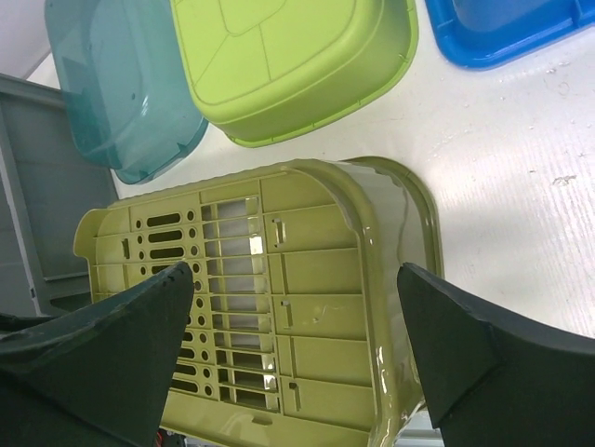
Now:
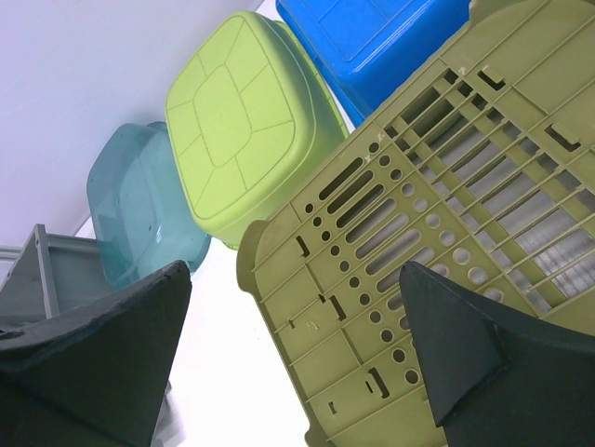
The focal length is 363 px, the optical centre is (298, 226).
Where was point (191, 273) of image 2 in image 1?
[180, 157]
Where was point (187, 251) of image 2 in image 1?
[179, 130]
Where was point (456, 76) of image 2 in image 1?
out of view
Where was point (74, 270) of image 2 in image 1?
[34, 127]
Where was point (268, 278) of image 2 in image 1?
[295, 222]
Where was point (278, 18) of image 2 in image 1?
out of view
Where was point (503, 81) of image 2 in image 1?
out of view
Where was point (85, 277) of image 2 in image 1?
[49, 137]
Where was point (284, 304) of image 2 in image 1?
[312, 260]
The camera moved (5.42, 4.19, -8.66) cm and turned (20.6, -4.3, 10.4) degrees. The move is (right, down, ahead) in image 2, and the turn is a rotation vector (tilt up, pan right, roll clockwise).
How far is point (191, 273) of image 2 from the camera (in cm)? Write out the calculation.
In image 1: (180, 157)
Lens distortion: small
Corrected for the turn = (180, 157) rotated by (-20.6, 4.3, -10.4) degrees = (210, 308)
Shift in y = 308 - 273 = 35 px
Pixels from centre = 308 - 226 = 82 px
Depth = (focal length * move down - pixels from centre * move ahead) / shift = (363 * 4.19 - 82 * (-8.66)) / 35 = (1520.97 - (-710.12)) / 35 = 2231.09 / 35 = 63.7 cm
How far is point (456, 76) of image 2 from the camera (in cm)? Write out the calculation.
In image 1: out of view, so can't triangulate
Depth by eye: about 26.9 cm
